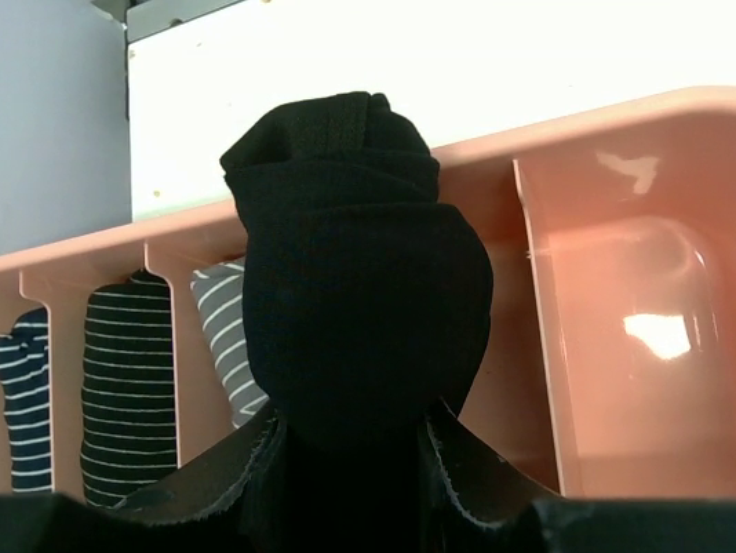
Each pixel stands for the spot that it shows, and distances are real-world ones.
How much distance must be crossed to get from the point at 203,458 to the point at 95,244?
0.12 meters

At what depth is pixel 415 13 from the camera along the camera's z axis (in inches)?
9.28

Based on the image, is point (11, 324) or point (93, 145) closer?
point (11, 324)

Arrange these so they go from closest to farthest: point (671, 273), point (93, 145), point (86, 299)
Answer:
point (671, 273) < point (86, 299) < point (93, 145)

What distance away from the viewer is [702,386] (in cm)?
17.0

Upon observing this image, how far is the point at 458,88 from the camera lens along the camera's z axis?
223mm

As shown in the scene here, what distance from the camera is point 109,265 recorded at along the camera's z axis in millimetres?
202

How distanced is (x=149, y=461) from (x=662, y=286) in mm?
196

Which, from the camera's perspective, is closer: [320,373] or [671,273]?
[320,373]

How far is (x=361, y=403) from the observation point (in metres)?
0.10

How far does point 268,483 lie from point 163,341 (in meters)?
0.14

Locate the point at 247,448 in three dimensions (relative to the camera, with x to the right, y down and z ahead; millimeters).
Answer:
(-21, 31, 95)

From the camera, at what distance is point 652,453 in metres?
0.17

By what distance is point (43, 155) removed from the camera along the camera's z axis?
294mm

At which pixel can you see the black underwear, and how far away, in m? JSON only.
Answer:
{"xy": [359, 279], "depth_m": 0.102}

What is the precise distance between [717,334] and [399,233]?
13.0cm

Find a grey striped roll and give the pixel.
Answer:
(225, 334)

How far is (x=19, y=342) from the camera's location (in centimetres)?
22.9

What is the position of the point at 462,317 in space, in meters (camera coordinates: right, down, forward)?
(0.020, 0.009, 0.113)
